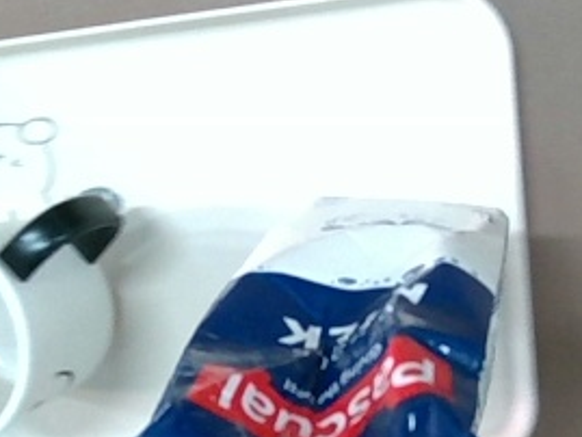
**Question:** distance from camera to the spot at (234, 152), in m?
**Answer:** 0.403

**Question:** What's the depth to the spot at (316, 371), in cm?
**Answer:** 13.8

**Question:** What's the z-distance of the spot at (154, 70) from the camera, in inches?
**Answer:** 16.1

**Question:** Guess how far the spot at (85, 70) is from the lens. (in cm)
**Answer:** 41.8

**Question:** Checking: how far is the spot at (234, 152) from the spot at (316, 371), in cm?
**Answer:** 27.1

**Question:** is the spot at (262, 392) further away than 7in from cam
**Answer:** No

